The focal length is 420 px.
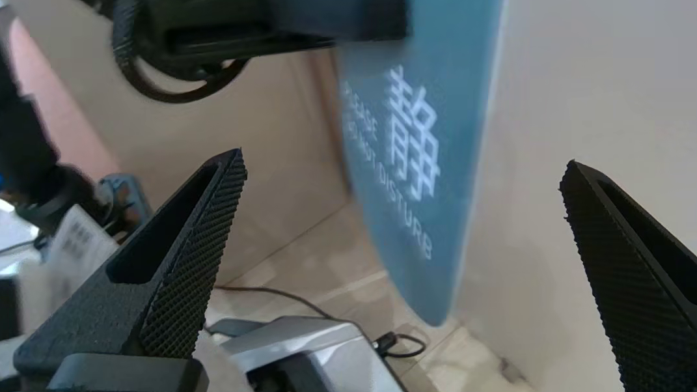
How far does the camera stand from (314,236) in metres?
1.13

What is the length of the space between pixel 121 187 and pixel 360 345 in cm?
43.9

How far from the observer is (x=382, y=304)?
0.97 meters

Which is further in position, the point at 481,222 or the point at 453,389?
the point at 453,389

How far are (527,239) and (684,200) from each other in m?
0.22

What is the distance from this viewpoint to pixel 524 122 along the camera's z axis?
377 millimetres

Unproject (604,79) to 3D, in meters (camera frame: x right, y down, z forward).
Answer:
(0.179, -0.082, 0.284)

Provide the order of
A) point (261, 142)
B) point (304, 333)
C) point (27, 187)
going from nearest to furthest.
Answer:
point (27, 187), point (304, 333), point (261, 142)

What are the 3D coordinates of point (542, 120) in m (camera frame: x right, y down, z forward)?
(0.168, -0.066, 0.358)

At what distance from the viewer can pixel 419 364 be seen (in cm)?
86.1

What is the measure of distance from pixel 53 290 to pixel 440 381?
736 mm

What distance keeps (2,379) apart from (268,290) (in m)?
0.87

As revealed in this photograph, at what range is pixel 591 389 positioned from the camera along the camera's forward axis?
0.61 m

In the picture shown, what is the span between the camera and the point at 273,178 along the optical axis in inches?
38.07

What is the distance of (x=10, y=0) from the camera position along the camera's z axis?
0.54 meters

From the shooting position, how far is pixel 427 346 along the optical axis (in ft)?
2.89

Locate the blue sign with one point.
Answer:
(428,116)

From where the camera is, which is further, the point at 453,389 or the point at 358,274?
the point at 358,274
